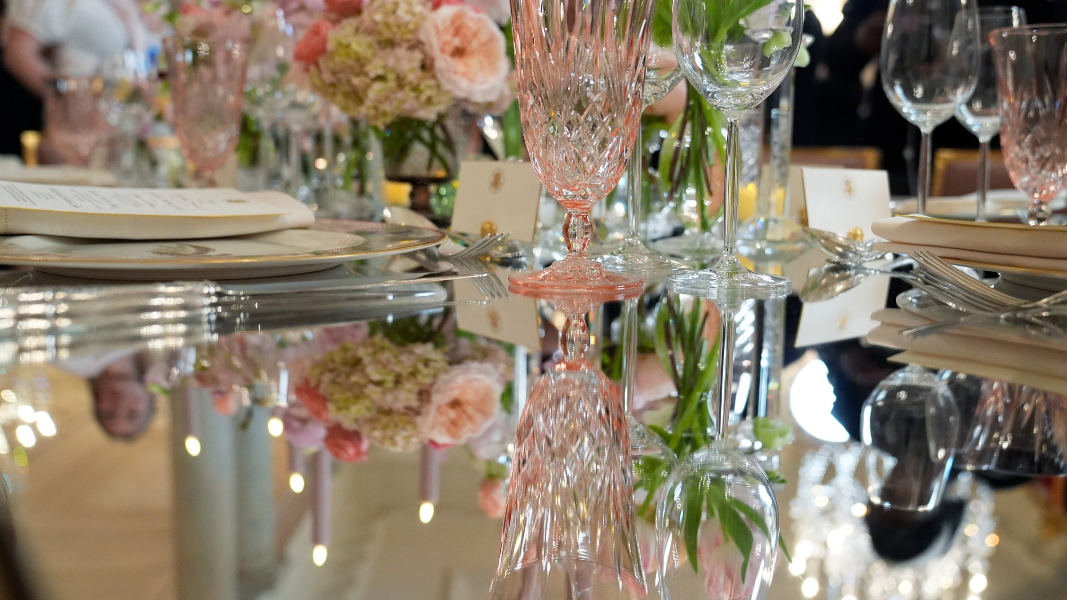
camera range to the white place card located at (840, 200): 87 cm.
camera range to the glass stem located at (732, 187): 72 cm.
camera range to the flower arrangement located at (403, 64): 96 cm.
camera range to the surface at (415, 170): 104 cm.
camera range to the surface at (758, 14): 70 cm.
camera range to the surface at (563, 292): 65 cm.
